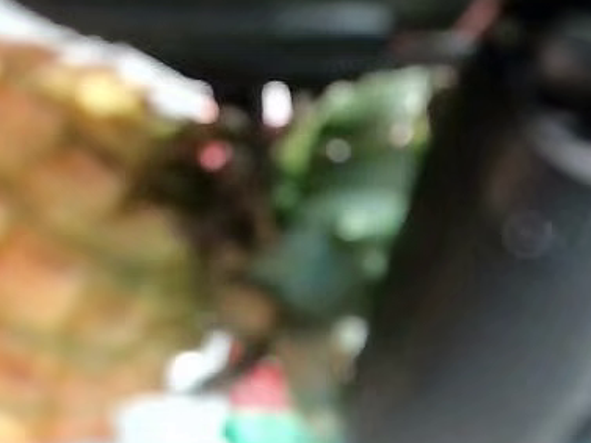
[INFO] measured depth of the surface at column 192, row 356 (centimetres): 12.7
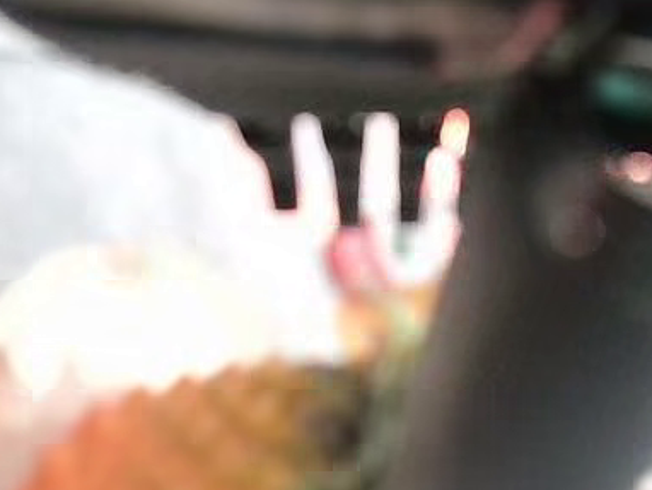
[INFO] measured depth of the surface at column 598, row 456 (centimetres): 6.5
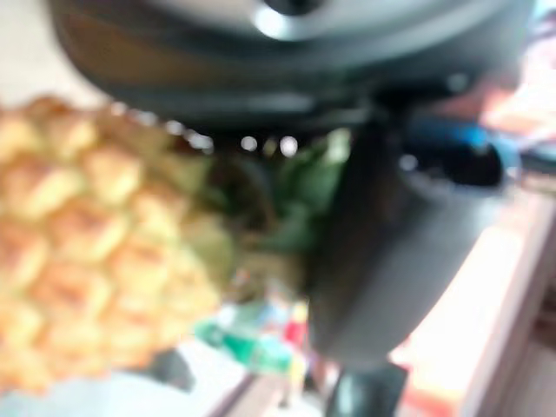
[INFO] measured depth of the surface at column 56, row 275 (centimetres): 6.6
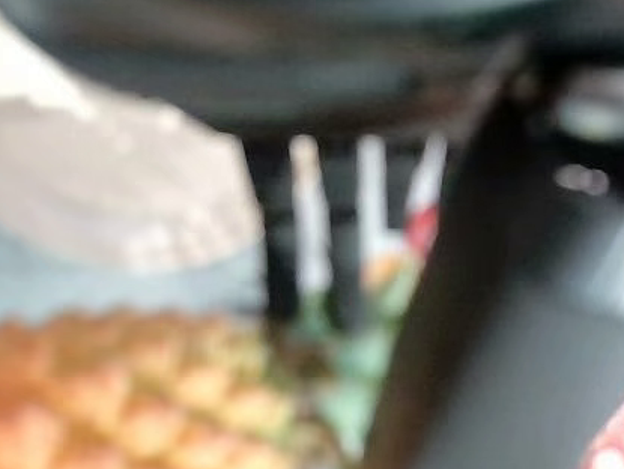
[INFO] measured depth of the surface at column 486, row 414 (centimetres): 6.4
